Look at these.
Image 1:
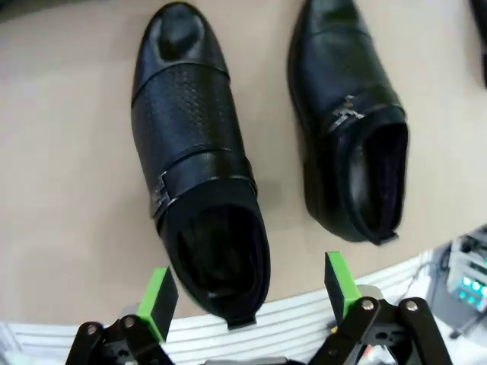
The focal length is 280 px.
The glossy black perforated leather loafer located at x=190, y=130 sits 18.7 cm from the camera.
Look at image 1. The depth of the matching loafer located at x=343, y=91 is 21.8 cm.
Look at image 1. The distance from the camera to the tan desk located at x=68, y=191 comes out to 22.7 cm.
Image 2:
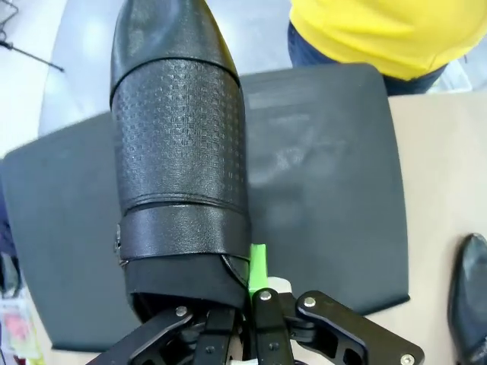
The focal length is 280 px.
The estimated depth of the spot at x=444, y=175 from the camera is 33.0 cm.
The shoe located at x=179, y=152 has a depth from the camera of 11.3 cm.
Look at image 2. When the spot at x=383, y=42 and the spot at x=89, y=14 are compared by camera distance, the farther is the spot at x=89, y=14.
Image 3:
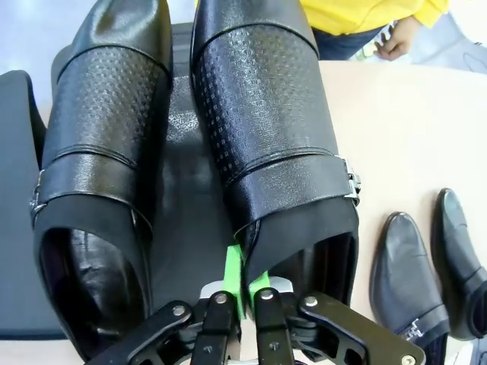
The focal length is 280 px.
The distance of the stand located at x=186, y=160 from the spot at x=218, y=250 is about 7.9 cm.
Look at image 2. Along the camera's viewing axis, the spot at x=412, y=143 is 34.3 cm out.
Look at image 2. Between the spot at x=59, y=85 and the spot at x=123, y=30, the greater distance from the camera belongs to the spot at x=59, y=85.
